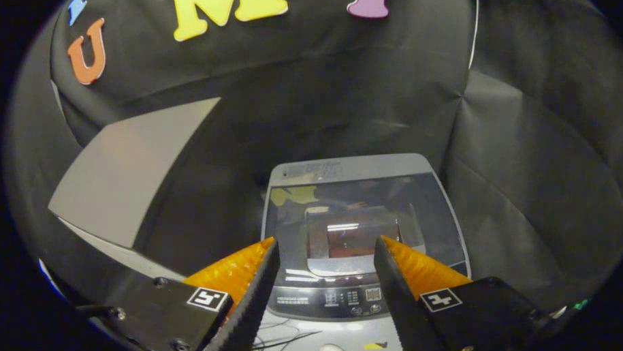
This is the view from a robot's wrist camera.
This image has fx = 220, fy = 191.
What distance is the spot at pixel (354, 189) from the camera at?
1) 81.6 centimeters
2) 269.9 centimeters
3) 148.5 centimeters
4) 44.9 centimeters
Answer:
4)
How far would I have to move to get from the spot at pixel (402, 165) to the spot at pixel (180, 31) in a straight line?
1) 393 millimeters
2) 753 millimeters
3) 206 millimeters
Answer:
2)
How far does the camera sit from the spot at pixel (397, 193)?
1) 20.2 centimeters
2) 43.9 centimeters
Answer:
2)
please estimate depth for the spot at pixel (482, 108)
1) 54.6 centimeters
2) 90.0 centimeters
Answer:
1)
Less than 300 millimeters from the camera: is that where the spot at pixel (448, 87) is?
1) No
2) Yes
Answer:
1)
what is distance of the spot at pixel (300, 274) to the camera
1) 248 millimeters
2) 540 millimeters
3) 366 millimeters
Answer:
3)
